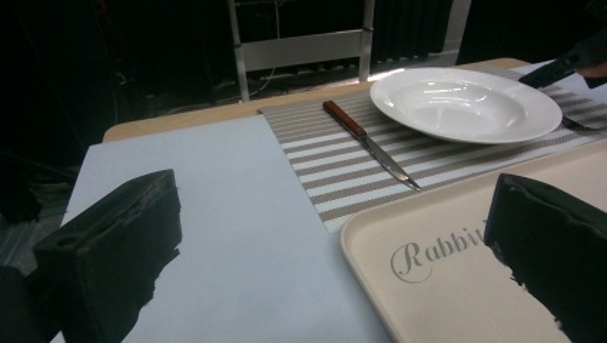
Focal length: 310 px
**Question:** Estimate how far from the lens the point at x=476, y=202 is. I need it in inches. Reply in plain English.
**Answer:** The depth of the point at x=476, y=202 is 10.9 inches.

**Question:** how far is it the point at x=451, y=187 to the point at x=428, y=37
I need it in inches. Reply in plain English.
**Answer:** The real-world distance between the point at x=451, y=187 and the point at x=428, y=37 is approximately 102.2 inches.

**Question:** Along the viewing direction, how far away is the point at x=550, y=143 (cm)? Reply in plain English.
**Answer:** Looking through the camera, the point at x=550, y=143 is about 35.4 centimeters away.

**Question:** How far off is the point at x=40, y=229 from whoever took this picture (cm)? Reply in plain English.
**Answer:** In camera coordinates, the point at x=40, y=229 has a depth of 116.5 centimeters.

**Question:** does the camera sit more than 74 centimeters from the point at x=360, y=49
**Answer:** Yes.

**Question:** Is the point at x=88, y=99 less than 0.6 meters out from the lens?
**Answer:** No.

